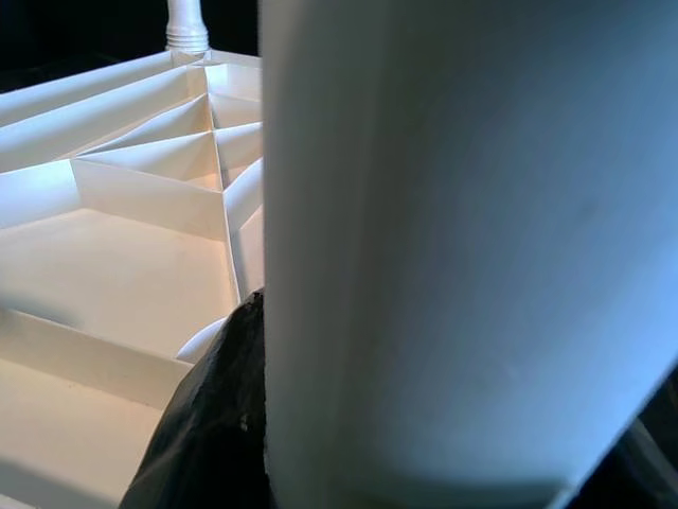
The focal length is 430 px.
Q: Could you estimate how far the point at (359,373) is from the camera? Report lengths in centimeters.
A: 5.4 cm
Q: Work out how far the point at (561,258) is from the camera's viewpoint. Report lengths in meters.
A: 0.044 m
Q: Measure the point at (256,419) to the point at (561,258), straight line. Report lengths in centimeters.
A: 4.6 cm
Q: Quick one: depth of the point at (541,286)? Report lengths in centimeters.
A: 4.5 cm
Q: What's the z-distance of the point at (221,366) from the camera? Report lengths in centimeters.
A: 6.6 cm
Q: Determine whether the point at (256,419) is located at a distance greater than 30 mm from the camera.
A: Yes
